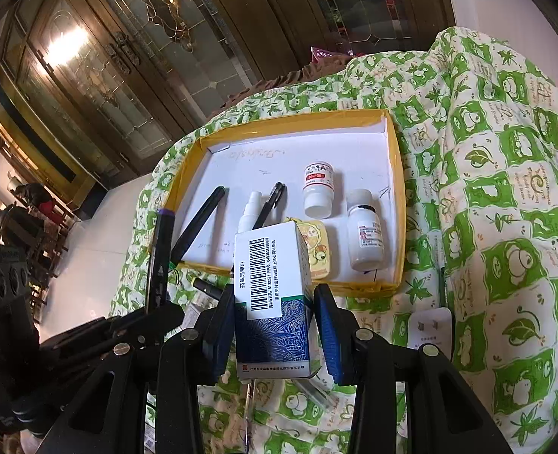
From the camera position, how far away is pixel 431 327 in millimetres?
145

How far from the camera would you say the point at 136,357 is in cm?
6.3

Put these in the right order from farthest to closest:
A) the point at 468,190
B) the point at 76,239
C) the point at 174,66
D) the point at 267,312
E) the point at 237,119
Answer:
the point at 76,239 → the point at 174,66 → the point at 237,119 → the point at 468,190 → the point at 267,312

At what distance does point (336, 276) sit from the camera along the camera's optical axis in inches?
8.77

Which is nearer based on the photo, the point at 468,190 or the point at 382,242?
the point at 468,190

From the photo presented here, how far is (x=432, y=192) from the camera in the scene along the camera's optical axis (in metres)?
0.22

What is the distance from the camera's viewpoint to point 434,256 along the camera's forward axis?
190 mm

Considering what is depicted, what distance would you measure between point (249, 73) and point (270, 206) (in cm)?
103.7

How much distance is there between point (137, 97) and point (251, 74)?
0.80 meters

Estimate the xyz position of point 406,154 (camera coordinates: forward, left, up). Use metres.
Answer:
(0.257, -0.165, 0.095)

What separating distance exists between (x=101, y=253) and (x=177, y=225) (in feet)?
5.67

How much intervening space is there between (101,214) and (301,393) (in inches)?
99.44

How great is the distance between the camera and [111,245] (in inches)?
56.82

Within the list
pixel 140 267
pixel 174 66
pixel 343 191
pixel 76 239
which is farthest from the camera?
pixel 76 239

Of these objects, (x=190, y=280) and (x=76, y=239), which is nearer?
(x=190, y=280)

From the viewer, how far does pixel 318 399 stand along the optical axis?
0.532 feet

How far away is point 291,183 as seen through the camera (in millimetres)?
302

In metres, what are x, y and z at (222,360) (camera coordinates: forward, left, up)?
(0.074, 0.021, -0.050)

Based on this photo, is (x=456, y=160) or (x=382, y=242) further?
(x=382, y=242)

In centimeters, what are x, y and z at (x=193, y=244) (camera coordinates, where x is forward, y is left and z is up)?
(31.5, 12.2, -2.4)

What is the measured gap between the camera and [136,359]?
6.2 cm

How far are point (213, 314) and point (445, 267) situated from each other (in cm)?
19.7

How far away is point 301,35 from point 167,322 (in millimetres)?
1095
